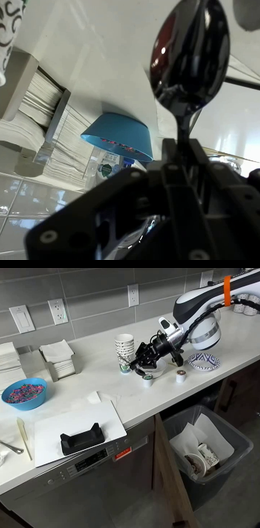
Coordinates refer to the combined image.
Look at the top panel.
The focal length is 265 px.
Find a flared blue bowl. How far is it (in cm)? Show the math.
Location: (123, 130)
Opposite edges: (92, 124), (150, 145)
Span in the image = √((150 - 92)² + (145 - 124)²) = 62 px
Actual span ≈ 13.4 cm
Depth = focal length × actual span / span in the image = 265 × 13.4 / 62 = 57.3 cm
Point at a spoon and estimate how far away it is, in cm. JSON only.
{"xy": [190, 54], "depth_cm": 13.9}
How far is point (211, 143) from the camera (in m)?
0.54
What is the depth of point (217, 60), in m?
0.14
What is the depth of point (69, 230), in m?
0.09
